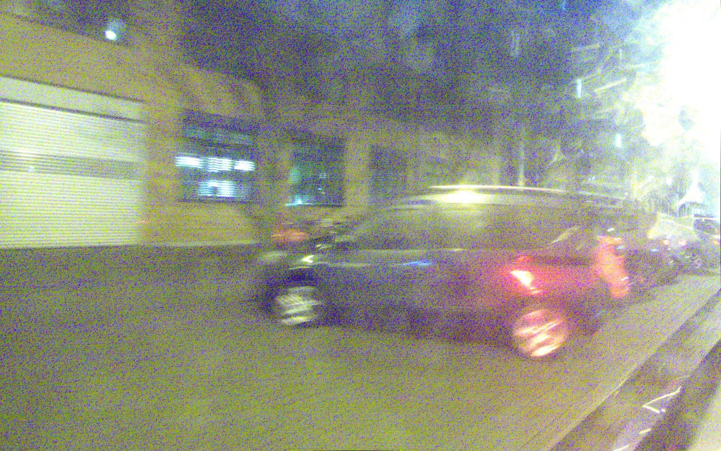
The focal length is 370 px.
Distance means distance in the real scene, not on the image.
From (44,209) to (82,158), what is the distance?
4.68 feet

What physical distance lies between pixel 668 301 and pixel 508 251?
5069 millimetres

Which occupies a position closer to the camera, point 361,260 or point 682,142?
point 361,260

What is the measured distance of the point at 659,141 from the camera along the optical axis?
45.0m

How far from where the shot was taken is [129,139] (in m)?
9.86

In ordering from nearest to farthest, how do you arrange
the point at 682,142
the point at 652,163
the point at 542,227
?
the point at 542,227 < the point at 652,163 < the point at 682,142

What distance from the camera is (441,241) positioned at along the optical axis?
14.0ft

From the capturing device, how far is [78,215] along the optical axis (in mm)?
9203

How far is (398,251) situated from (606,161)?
34468mm

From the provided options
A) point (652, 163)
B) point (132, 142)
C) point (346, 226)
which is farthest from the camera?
point (652, 163)

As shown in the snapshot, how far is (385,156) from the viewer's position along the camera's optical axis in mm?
16055

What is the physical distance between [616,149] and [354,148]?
2866 cm

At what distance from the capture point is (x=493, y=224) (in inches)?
164

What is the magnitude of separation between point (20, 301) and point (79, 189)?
520cm

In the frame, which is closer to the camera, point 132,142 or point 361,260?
point 361,260

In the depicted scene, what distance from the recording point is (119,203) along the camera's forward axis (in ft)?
31.9

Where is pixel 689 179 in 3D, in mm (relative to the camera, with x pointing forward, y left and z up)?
(61649, -55224, 6549)

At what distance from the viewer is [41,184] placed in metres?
8.75

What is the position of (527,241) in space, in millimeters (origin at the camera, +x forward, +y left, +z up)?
(4026, -1857, -215)

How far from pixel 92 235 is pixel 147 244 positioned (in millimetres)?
1228

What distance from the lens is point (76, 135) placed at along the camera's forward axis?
9.13 metres

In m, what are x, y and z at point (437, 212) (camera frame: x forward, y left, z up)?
(4.38, -0.96, 0.10)

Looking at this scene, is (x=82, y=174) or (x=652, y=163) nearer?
(x=82, y=174)
